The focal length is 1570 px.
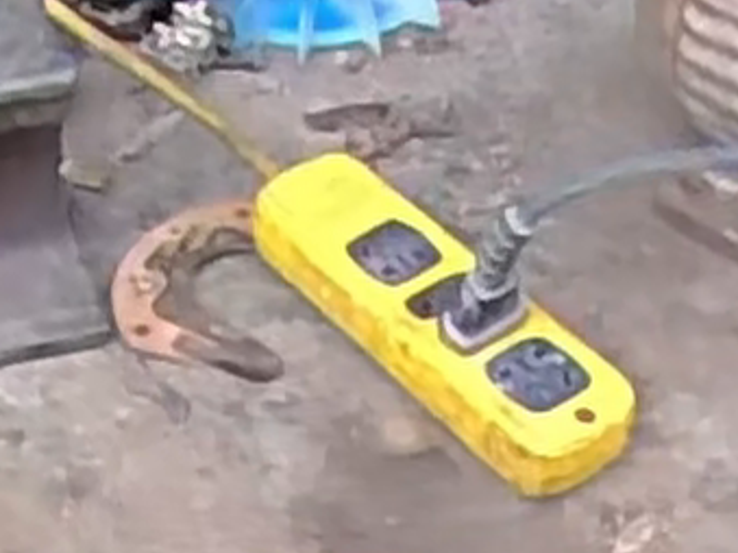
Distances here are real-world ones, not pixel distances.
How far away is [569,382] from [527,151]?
7.44 inches

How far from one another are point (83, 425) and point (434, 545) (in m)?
0.156

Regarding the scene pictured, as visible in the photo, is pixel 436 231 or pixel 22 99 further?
pixel 436 231

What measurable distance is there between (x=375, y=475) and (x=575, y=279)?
0.491 feet

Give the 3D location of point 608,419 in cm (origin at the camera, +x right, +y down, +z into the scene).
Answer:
(9.0, 5.5, 63.0)

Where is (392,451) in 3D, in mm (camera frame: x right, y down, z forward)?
(9, 72, 660)

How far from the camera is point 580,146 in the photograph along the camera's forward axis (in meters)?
0.791

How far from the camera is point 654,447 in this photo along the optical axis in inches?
25.82

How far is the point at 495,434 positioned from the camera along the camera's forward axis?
631 millimetres

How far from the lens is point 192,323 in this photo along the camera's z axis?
2.322 feet

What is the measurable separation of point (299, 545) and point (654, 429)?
0.490 feet

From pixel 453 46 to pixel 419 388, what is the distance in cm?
27.4

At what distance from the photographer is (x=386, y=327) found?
66.5 cm

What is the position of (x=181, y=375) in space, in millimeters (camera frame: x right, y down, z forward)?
(-81, 43, 690)

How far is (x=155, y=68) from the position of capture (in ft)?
2.674

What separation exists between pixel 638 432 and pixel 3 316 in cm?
27.3

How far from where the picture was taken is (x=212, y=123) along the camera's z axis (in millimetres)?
787

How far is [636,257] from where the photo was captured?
0.748m

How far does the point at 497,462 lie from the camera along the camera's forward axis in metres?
0.641
